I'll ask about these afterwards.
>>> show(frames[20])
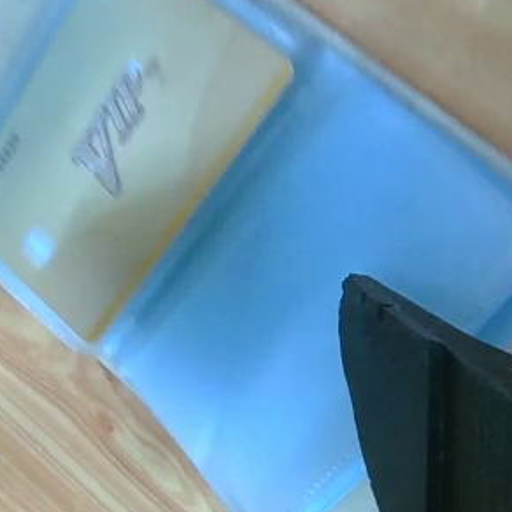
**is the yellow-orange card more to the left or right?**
Left.

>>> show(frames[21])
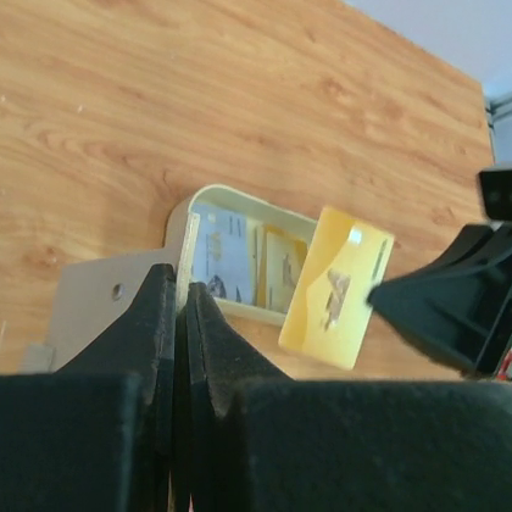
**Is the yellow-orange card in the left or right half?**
Right.

